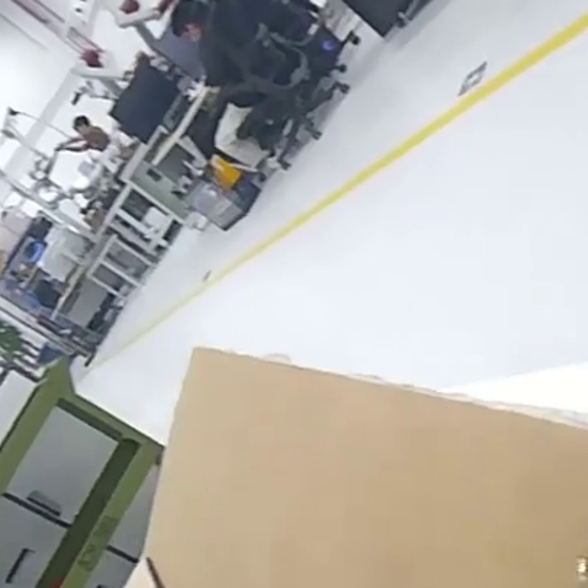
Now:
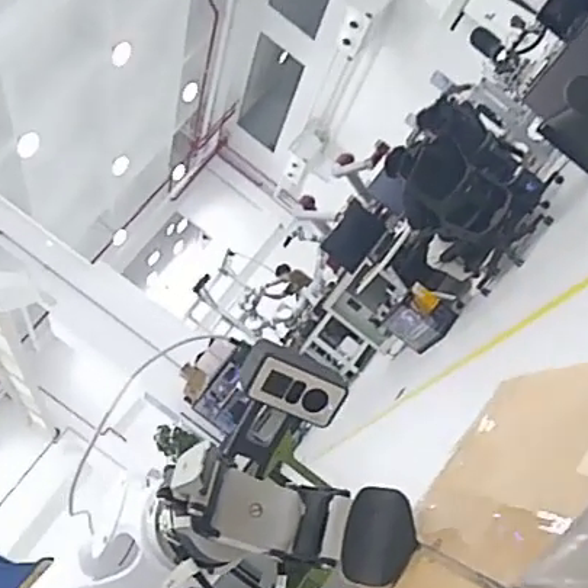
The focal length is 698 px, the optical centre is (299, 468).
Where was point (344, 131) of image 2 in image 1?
out of view
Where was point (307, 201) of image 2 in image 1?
[93, 52]
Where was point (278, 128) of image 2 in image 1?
out of view
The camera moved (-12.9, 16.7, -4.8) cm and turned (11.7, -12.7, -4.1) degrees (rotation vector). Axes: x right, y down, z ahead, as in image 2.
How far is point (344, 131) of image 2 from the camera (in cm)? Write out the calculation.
Same point in image 1: out of view, so can't triangulate
Depth ≈ 581.5 cm
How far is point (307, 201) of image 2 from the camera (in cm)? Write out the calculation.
Same point in image 1: (93, 52)
Lens distortion: too large to triangulate
Depth ≈ 580.0 cm
